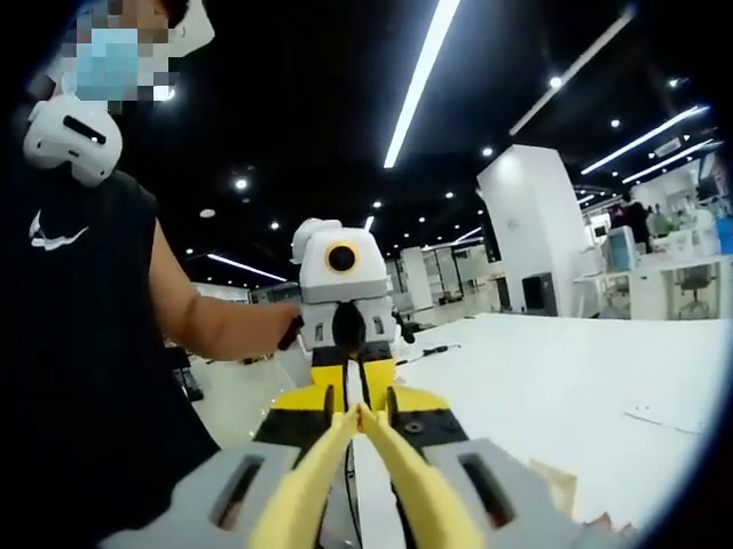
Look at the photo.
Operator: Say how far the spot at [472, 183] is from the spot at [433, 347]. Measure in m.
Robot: approx. 3.41 meters
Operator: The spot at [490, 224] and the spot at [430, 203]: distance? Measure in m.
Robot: approx. 1.30 meters
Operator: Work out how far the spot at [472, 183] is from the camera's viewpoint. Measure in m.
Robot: approx. 3.59 meters
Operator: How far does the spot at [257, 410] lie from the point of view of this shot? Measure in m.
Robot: approx. 2.57 meters
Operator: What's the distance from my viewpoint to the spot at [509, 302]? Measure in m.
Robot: approx. 3.15 meters
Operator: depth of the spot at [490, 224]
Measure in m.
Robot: approx. 3.33 meters
